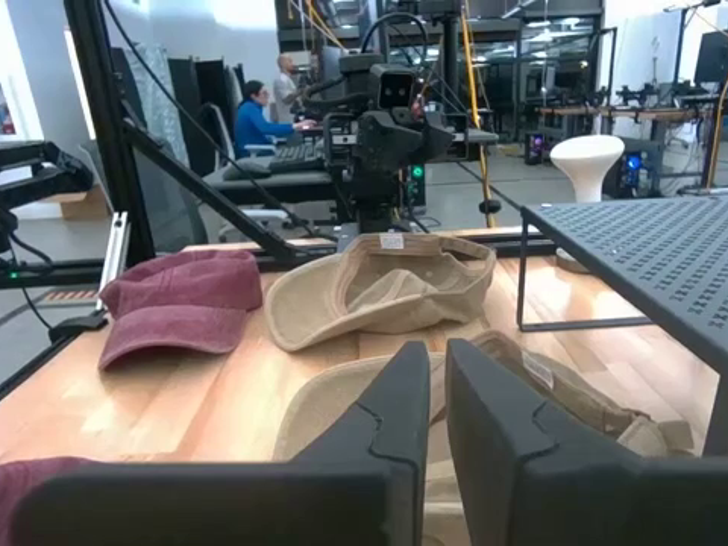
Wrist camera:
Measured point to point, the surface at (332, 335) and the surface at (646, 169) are 508.3 cm apart.
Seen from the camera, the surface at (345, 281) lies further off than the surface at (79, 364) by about 9.8 cm.
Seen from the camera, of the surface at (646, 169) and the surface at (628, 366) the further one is the surface at (646, 169).
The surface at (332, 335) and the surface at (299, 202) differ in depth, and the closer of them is the surface at (332, 335).
